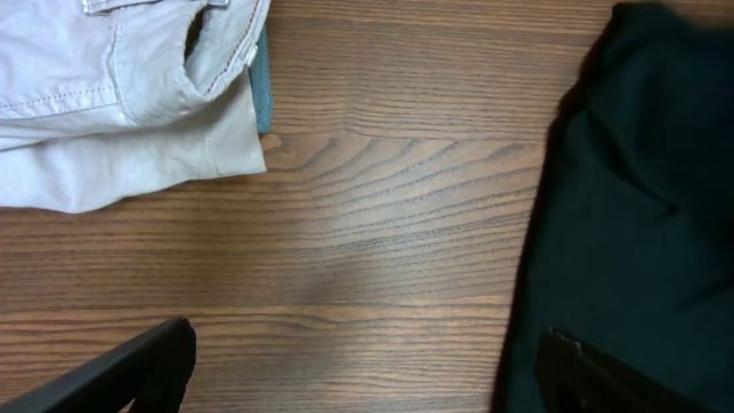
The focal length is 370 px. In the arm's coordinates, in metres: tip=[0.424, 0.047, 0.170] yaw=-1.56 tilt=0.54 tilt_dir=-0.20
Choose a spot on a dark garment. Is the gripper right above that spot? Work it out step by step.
Dark garment: at (625, 281)
Going straight down, the gripper lands at: (337, 270)
Error right in the image ≈ 0.226 m
Error up in the image ≈ -0.009 m
Image right, in the arm's axes = (cos(yaw), sin(yaw)) = (cos(-1.56), sin(-1.56)) = (0.011, -1.000)
Image up, in the arm's axes = (-sin(yaw), cos(yaw)) = (1.000, 0.011)
Move = error right · image right + error up · image up = 0.226 · (0.011, -1.000) + (-0.009) · (1.000, 0.011) = (-0.007, -0.226) m
Goal = tip + move = (0.424, 0.047) + (-0.007, -0.226) = (0.417, -0.179) m
Distance to move = √((-0.007)² + (-0.226)²) = 0.226 m
Lined up (within 0.02 m)? 0.226 ≥ 0.02, so no
